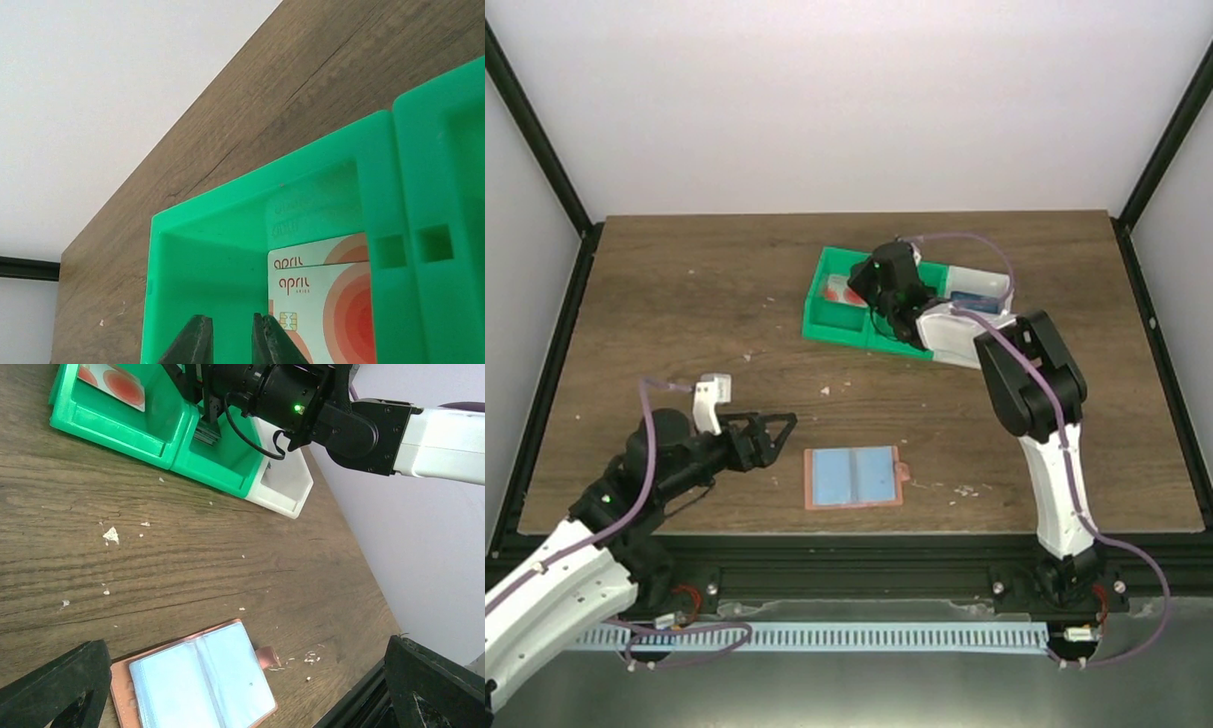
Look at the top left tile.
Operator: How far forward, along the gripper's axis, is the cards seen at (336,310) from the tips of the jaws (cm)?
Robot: The cards seen at (336,310) is 5.1 centimeters ahead.
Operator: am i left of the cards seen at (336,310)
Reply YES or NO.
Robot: YES
